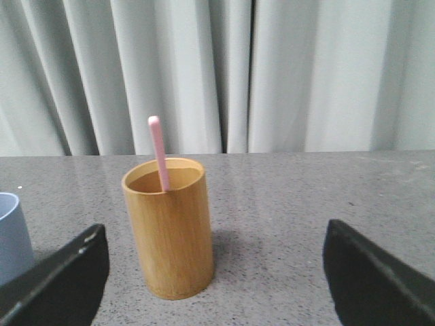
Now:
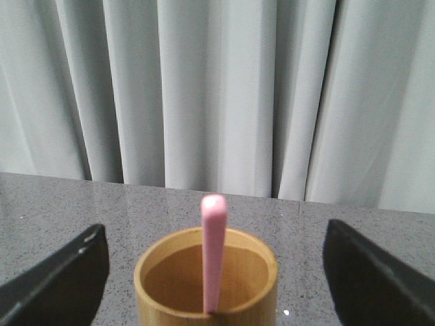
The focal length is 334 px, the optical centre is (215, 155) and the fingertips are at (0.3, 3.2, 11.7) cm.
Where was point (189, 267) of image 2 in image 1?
[156, 181]
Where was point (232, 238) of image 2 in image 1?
[179, 164]
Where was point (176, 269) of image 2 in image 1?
[148, 183]
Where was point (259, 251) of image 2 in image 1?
[196, 166]
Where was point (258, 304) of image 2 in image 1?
[192, 186]
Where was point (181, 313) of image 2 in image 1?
[150, 193]
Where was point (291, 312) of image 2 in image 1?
[231, 219]
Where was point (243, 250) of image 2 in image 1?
[187, 168]
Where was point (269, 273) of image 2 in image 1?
[200, 173]
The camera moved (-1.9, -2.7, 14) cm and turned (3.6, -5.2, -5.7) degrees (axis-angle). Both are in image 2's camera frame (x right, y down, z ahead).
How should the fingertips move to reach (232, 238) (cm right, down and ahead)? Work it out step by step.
In image 1: (179, 164)
Lens distortion: small
Corrected for the turn = (179, 164) rotated by (-3.6, 5.2, 5.7) degrees = (208, 183)
Disparity in y = 183 − 238 = -55 px
Pixels from centre = 183 − 155 = 28 px
Depth = (focal length × move down − pixels from centre × move ahead) ÷ disparity = (334 × (-2.7) − 28 × 14) ÷ (-55) = (-901.8 − 392) ÷ (-55) = -1293.8 ÷ (-55) = 23.5 cm
Right of the camera = (x − centre x) × depth ÷ focal length = (232 − 215) × 23.5 ÷ 334 = 1.2 cm
Down from the camera = (y − centre y) × depth ÷ focal length = (238 − 155) × 23.5 ÷ 334 = 5.8 cm
From the fingertips = (right, down, depth) − fingertips = (1.2, 5.8, 23.5) − (0.3, 3.2, 11.7) = (0.9, 2.6, 11.8) cm
Between the fingers? no
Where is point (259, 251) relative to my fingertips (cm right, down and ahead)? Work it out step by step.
In image 1: (196, 166)
Lens distortion: small
Corrected for the turn = (196, 166) rotated by (-3.6, 5.2, 5.7) degrees = (224, 187)
Disparity in y = 187 − 251 = -64 px
Pixels from centre = 187 − 155 = 32 px
Depth = (focal length × move down − pixels from centre × move ahead) ÷ disparity = (334 × (-2.7) − 32 × 14) ÷ (-64) = (-901.8 − 448) ÷ (-64) = -1349.8 ÷ (-64) = 21.1 cm
Right of the camera = (x − centre x) × depth ÷ focal length = (259 − 215) × 21.1 ÷ 334 = 2.8 cm
Down from the camera = (y − centre y) × depth ÷ focal length = (251 − 155) × 21.1 ÷ 334 = 6.1 cm
From the fingertips = (right, down, depth) − fingertips = (2.8, 6.1, 21.1) − (0.3, 3.2, 11.7) = (2.5, 2.9, 9.4) cm
Between the fingers? no
